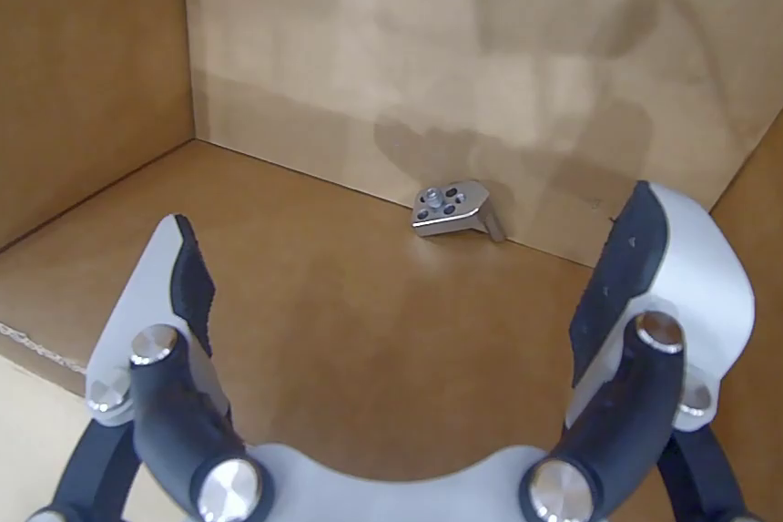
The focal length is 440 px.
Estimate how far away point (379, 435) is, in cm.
14.7
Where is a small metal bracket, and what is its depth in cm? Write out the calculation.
Pixel: (462, 206)
Edge pixels: (412, 206), (494, 211)
Apparent size = √((494 - 412)² + (211 - 206)²) = 82 px
Physical size ≈ 4.4 cm
Depth = focal length × physical size / apparent size = 440 × 4.4 / 82 = 23.6 cm
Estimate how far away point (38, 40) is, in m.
0.166
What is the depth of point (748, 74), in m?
0.171
